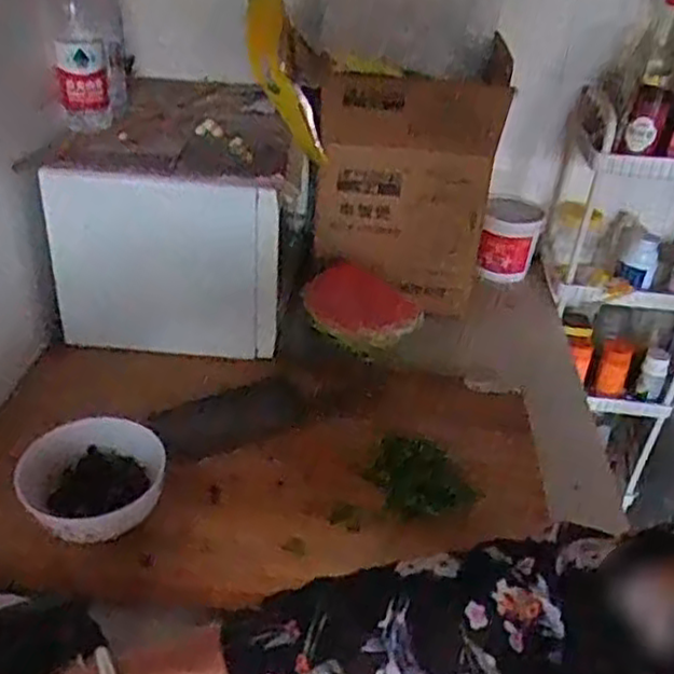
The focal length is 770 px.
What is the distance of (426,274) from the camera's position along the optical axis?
4.188ft

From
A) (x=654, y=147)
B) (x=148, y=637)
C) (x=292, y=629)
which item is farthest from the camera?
(x=654, y=147)

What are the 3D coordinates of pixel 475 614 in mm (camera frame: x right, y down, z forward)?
(57, 115, 315)

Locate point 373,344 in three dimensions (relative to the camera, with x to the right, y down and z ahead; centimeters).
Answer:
(5.3, 1.1, 110.7)

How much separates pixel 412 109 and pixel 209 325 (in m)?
0.420

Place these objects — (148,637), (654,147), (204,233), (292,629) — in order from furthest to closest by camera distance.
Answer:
(654,147) → (204,233) → (148,637) → (292,629)

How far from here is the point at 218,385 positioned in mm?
1124

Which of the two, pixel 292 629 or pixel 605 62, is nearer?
pixel 292 629

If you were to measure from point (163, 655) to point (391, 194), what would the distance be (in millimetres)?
914

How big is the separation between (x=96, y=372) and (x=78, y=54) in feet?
1.391

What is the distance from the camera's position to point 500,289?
1355 mm

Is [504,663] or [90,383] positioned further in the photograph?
[90,383]

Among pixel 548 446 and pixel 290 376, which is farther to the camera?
pixel 548 446

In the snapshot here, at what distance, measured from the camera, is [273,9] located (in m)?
0.980

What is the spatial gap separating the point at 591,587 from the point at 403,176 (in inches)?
34.29

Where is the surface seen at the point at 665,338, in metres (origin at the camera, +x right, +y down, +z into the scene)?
(0.613, 0.002, 1.419)

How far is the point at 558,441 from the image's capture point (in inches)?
60.23

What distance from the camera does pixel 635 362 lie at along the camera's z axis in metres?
1.470

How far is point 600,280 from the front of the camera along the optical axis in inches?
51.25

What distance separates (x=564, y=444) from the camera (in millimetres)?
1534

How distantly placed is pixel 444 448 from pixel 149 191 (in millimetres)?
483

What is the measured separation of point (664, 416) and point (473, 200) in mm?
664

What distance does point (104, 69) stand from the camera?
3.463 ft
